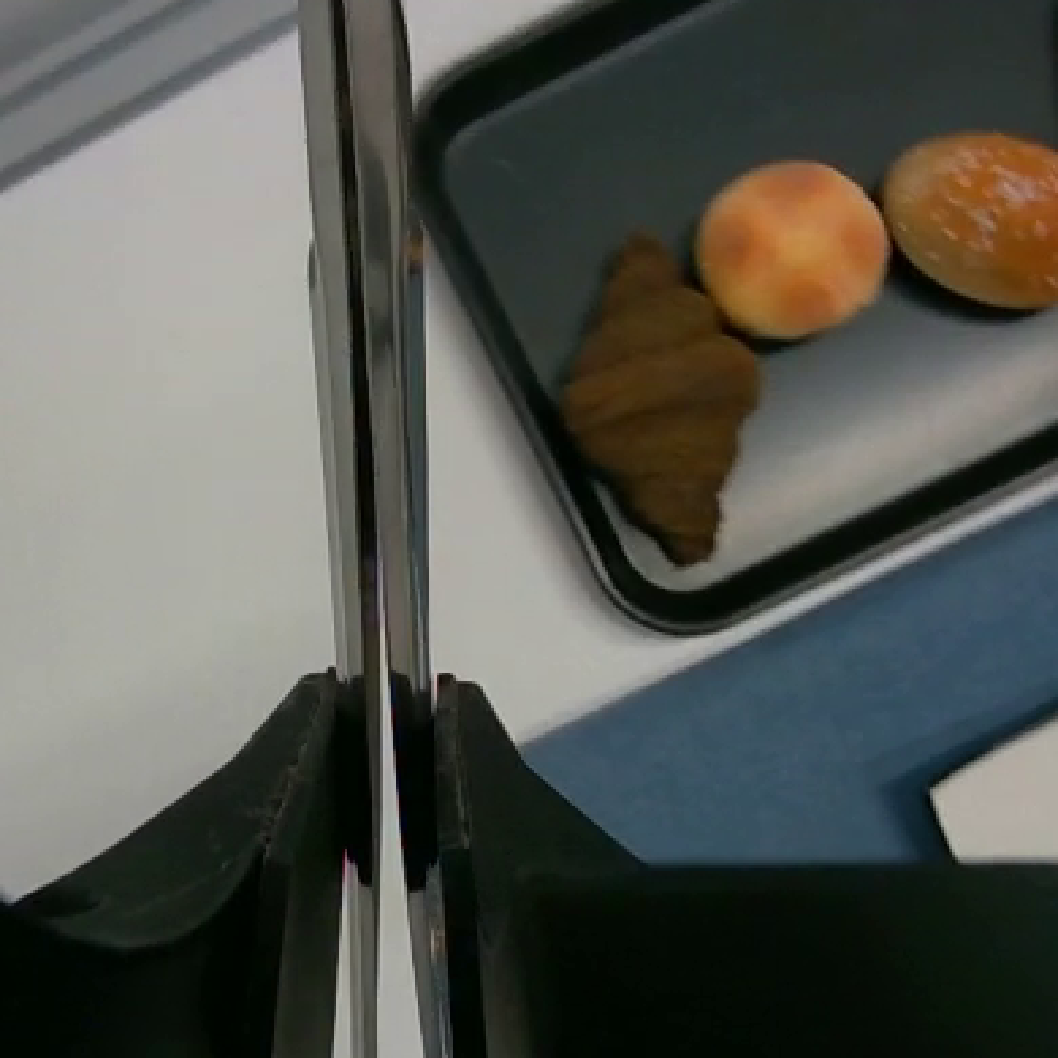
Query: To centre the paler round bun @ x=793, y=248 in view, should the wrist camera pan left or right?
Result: right
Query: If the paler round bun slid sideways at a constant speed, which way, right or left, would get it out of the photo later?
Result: left
